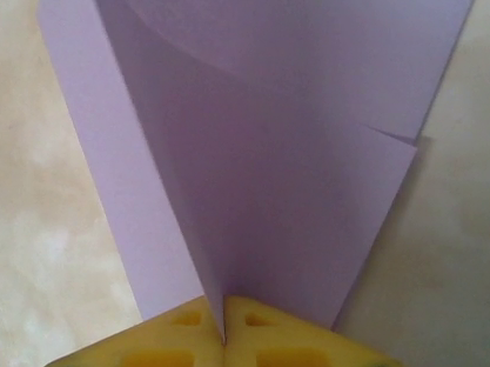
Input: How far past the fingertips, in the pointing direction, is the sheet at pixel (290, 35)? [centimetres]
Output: 1.8 centimetres.
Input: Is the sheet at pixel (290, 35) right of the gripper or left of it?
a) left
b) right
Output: b
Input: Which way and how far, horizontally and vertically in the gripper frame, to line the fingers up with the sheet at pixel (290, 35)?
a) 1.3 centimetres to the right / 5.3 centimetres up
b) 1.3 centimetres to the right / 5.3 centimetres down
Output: a
